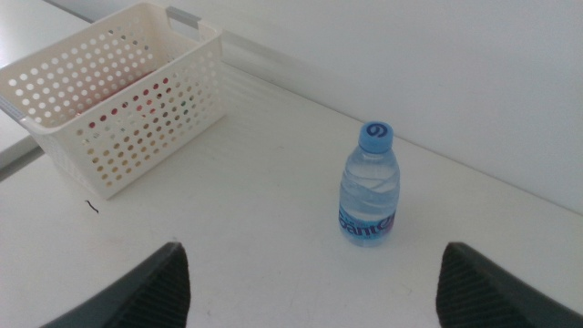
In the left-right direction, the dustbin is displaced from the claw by 20.7 cm left.
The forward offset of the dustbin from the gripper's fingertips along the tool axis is 37.4 cm.
